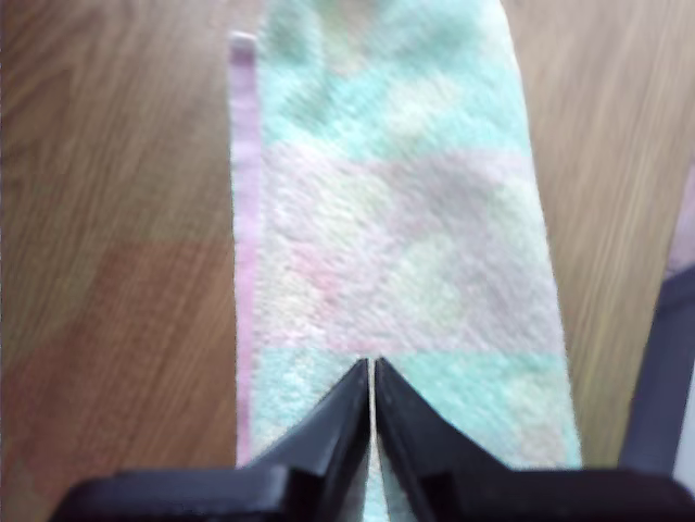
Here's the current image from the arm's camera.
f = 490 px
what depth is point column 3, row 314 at 7.7 inches
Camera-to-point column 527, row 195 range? 8.2 inches
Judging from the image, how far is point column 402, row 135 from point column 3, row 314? 7.0 inches
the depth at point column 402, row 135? 8.4 inches
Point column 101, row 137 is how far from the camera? 8.5 inches
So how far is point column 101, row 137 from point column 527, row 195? 7.3 inches
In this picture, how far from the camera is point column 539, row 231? 8.0 inches
